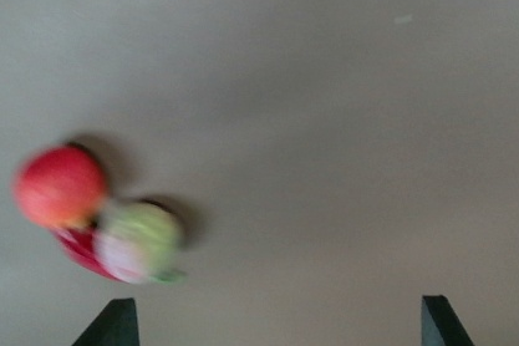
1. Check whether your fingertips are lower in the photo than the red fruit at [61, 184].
Yes
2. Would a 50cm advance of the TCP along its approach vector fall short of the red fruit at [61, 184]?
No
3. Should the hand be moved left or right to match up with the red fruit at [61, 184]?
Left
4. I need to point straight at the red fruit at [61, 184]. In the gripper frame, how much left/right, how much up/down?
22.5cm left, 2.6cm down
